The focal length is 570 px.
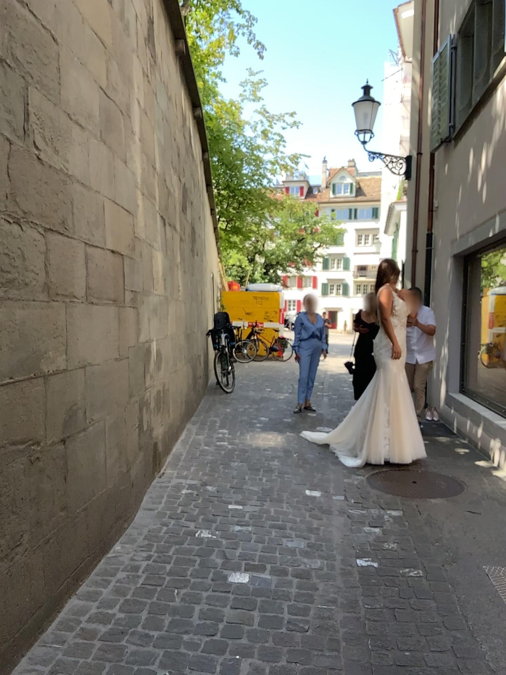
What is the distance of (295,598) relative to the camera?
102 inches

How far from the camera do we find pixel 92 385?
111 inches

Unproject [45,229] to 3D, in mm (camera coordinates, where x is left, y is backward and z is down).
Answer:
(861, -2330, -437)

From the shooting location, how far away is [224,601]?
2.52 m

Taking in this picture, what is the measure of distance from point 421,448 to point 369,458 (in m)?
0.47

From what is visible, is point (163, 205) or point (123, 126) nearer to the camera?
point (123, 126)

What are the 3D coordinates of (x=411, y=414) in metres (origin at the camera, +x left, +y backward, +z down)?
(-1.37, -4.92, 0.68)

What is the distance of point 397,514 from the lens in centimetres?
367

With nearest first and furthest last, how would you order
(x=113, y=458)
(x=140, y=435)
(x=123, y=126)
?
(x=113, y=458) < (x=123, y=126) < (x=140, y=435)

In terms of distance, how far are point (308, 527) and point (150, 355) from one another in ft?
5.28

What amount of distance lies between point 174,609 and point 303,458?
264 cm

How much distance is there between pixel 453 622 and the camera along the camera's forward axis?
2393 mm

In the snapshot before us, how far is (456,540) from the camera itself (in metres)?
3.24

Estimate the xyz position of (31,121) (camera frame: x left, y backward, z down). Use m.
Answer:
(0.88, -2.24, -0.85)

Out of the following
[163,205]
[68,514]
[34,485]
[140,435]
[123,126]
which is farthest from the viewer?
[163,205]

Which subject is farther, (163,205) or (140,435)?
(163,205)

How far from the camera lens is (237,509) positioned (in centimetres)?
363

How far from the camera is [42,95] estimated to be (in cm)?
234

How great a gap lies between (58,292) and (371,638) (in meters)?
1.95

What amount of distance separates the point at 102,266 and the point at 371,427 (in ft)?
9.38

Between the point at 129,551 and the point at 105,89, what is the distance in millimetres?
2504

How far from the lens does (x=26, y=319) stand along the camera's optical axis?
216cm

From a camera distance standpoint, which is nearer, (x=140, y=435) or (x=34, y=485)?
(x=34, y=485)
